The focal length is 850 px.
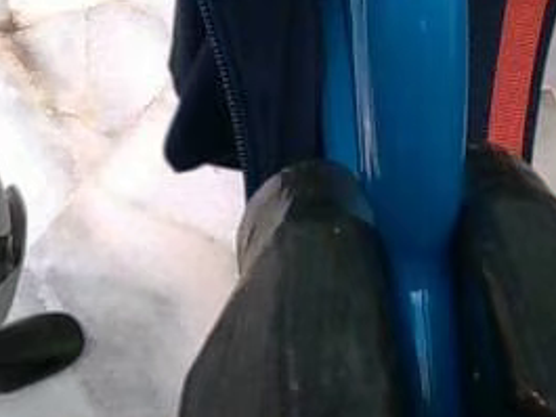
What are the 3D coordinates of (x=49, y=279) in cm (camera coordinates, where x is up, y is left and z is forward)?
(-8.1, 25.6, 97.5)

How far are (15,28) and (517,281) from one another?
1154 millimetres

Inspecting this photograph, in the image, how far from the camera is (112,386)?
3.028ft

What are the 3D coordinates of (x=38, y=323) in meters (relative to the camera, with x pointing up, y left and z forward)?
(-0.123, 0.251, 0.912)

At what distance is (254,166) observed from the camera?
0.431ft

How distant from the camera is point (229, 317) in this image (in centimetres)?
7.0

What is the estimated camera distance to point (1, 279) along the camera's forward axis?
601 millimetres

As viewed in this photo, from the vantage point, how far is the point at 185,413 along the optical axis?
71 mm

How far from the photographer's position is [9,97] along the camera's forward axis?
1086 millimetres

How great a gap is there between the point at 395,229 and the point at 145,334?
2.959ft

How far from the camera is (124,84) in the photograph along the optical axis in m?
1.111

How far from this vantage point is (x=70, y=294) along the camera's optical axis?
0.969m

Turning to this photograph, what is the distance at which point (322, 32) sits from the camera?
4.78 inches

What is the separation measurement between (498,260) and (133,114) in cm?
104.9

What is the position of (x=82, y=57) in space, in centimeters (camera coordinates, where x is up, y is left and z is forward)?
(19.6, 25.1, 112.6)
